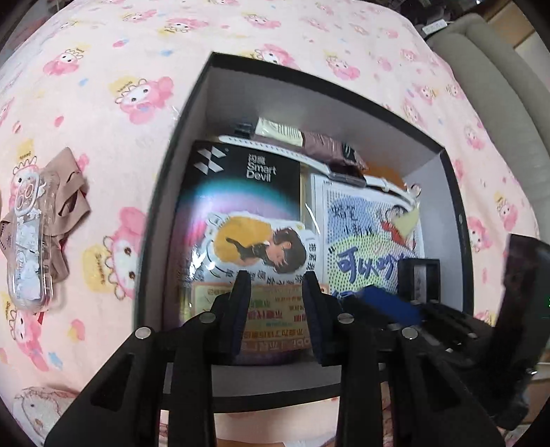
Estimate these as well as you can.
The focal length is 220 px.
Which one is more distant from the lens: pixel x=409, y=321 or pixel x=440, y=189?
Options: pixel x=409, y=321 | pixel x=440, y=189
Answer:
pixel x=440, y=189
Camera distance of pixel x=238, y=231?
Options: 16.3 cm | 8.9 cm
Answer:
16.3 cm
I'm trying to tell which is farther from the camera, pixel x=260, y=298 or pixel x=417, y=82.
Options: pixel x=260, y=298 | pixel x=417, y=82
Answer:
pixel x=417, y=82
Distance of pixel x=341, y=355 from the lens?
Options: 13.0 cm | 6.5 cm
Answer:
6.5 cm
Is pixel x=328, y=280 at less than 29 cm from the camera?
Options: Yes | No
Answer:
Yes
